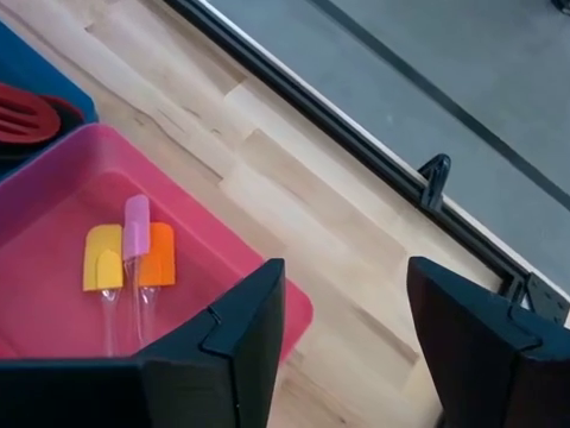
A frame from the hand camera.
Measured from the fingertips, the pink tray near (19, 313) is 34.2 cm away.
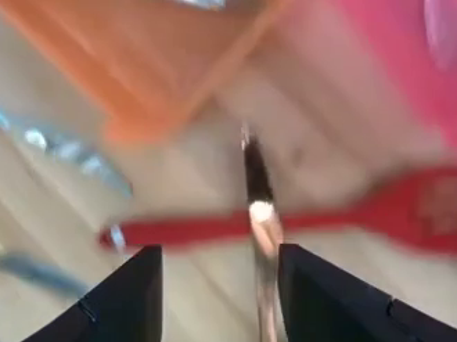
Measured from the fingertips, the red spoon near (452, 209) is 21.5 cm away.
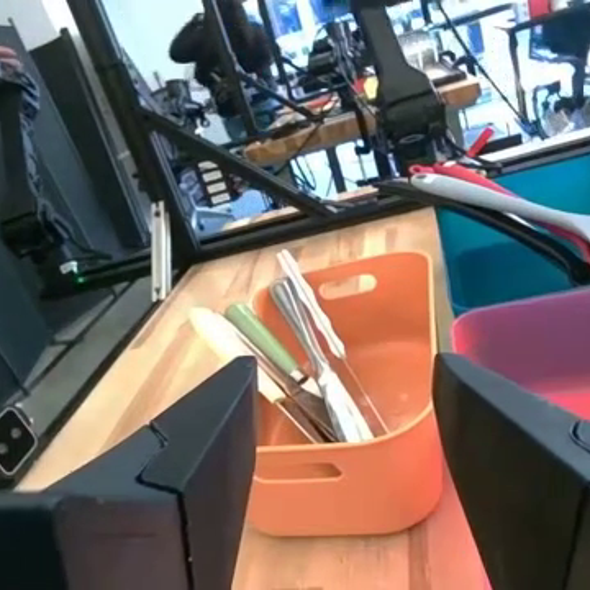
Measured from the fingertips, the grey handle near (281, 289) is 31.2 cm away.
